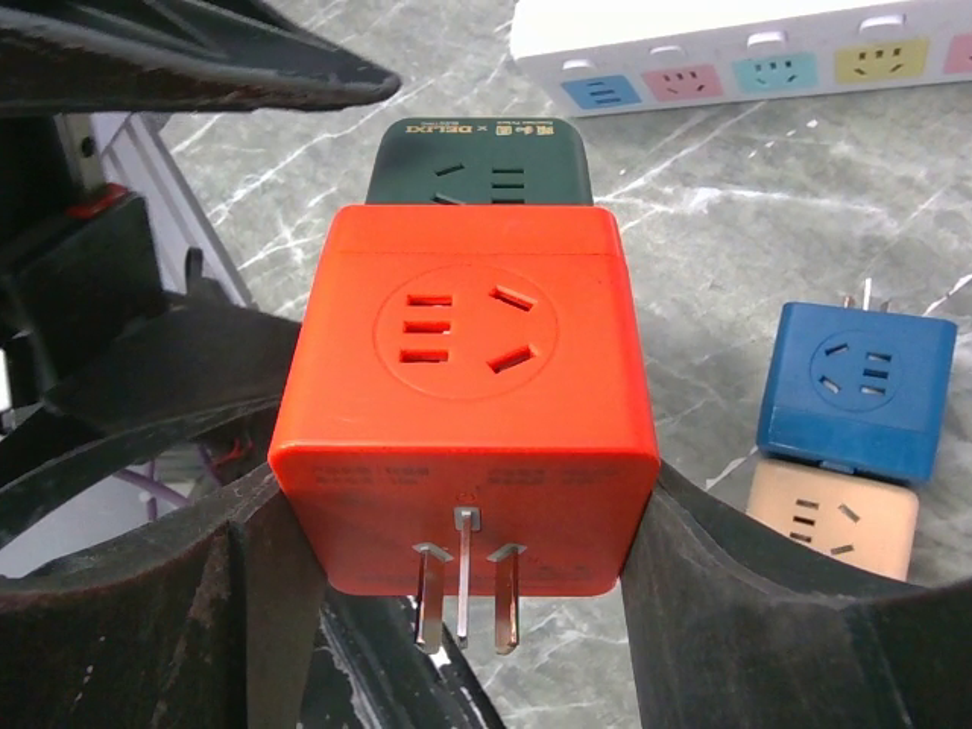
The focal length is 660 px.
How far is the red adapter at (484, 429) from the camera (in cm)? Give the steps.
Actual size ≈ 5.7 cm
Edge pixels: (275, 429), (652, 429)
Apparent size = 652 - 275 = 377 px
Distance from the camera = focal length · actual size / apparent size = 660 · 5.7 / 377 = 10.0 cm
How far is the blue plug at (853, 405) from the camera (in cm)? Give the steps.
Actual size ≈ 6.0 cm
Edge pixels: (842, 470), (869, 312)
Apparent size = √((869 - 842)² + (470 - 312)²) = 160 px
Distance from the camera = focal length · actual size / apparent size = 660 · 6.0 / 160 = 24.8 cm
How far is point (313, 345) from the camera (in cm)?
10.8
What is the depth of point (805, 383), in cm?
24.8
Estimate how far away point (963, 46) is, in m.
0.260
